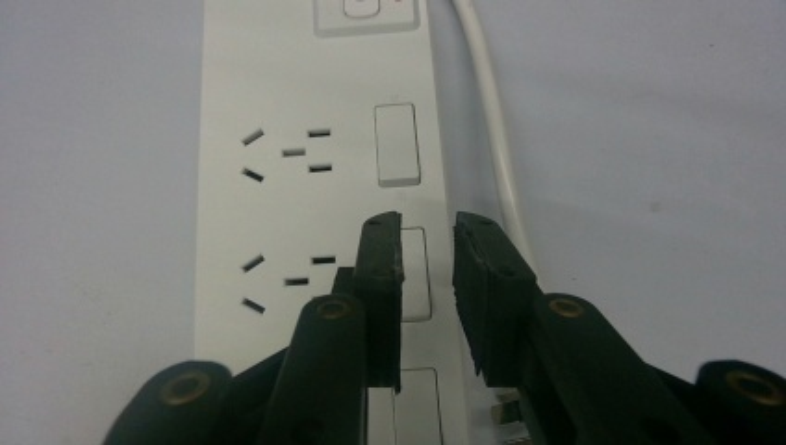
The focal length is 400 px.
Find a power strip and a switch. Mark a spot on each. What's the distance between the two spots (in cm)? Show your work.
Power strip: pixel (319, 149), depth ≈ 13.8 cm
Switch: pixel (397, 160), depth ≈ 13.5 cm
Gap in the image plane ≈ 2.7 cm
Depth gap = 13.8 − 13.5 = 0.3 cm
Straight-line distance = √(gap in the image plane² + depth gap²) = √(2.7² + 0.3²) = 2.7 cm
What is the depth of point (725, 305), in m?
0.145
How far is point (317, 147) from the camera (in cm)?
13.8
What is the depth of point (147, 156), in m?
0.166
